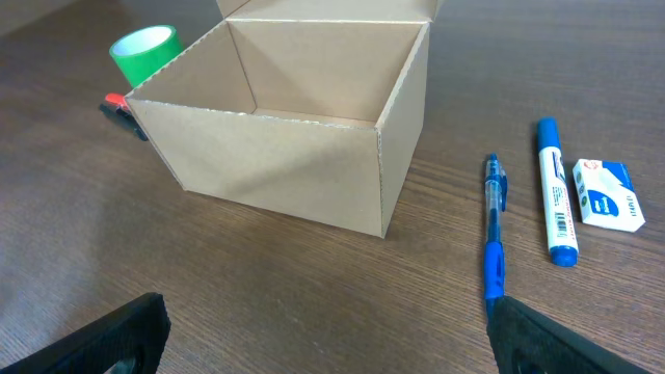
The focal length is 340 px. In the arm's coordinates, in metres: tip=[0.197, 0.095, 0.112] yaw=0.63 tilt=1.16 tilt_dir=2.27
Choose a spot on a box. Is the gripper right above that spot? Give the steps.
Box: at (298, 56)
Spot straight below the gripper: below the image
Offset right in the image ≈ -0.040 m
Offset up in the image ≈ 0.266 m
Image right, in the arm's axes = (cos(yaw), sin(yaw)) = (cos(0.63), sin(0.63)) = (0.808, 0.589)
Image up, in the arm's axes = (-sin(yaw), cos(yaw)) = (-0.589, 0.808)
Move = offset right × image right + offset up × image up = -0.040 × (0.808, 0.589) + 0.266 × (-0.589, 0.808) = (-0.189, 0.191) m
New position = tip + move = (0.197, 0.095) + (-0.189, 0.191) = (0.008, 0.286) m
Distance to move = √((-0.189)² + 0.191²) = 0.269 m
Lined up (within 0.02 m)? 0.269 ≥ 0.02, so no
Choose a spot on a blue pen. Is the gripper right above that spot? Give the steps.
Blue pen: at (495, 180)
Spot straight below the gripper: below the image
Offset right in the image ≈ 0.111 m
Offset up in the image ≈ 0.141 m
Image right, in the arm's axes = (cos(yaw), sin(yaw)) = (cos(0.63), sin(0.63)) = (0.808, 0.589)
Image up, in the arm's axes = (-sin(yaw), cos(yaw)) = (-0.589, 0.808)
Move = offset right × image right + offset up × image up = 0.111 × (0.808, 0.589) + 0.141 × (-0.589, 0.808) = (0.007, 0.179) m
New position = tip + move = (0.197, 0.095) + (0.007, 0.179) = (0.204, 0.274) m
Distance to move = √(0.007² + 0.179²) = 0.179 m
Lined up (within 0.02 m)? 0.179 ≥ 0.02, so no
